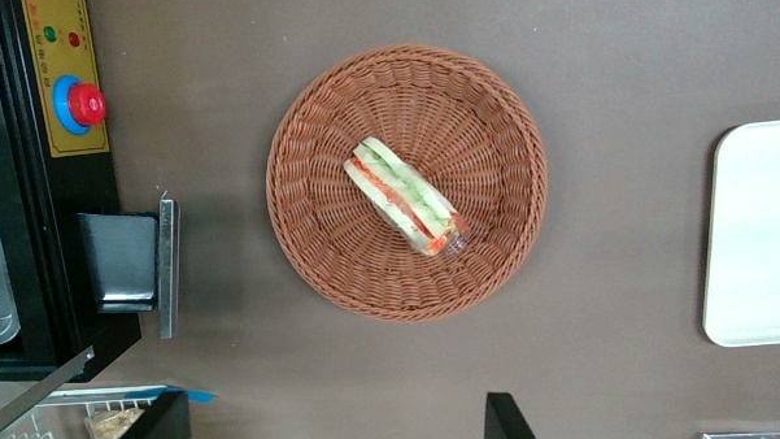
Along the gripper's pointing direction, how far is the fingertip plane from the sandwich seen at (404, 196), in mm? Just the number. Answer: 336
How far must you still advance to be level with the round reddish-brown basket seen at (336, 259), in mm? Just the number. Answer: 421
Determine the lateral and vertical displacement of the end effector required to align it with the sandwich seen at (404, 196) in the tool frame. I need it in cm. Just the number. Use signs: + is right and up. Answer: 3.9, 3.8
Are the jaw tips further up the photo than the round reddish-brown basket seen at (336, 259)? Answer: no
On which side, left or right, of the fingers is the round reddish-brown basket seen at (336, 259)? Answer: left
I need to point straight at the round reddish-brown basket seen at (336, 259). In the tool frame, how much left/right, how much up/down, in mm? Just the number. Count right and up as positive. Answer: -34, -41
